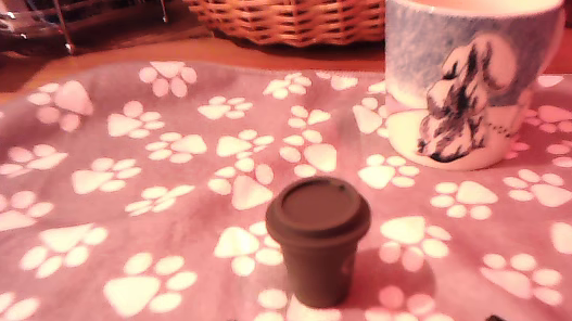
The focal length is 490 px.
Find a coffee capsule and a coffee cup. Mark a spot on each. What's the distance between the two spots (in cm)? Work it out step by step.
Coffee capsule: pixel (318, 238), depth ≈ 15.6 cm
Coffee cup: pixel (472, 64), depth ≈ 21.9 cm
Offset in the image plane ≈ 10.0 cm
Depth offset = 21.9 - 15.6 = 6.3 cm
Straight-line distance = √(offset in the image plane² + depth offset²) = √(10.0² + 6.3²) = 11.8 cm
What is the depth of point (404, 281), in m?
0.193
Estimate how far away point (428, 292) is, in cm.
18.9
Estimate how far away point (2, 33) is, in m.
0.367
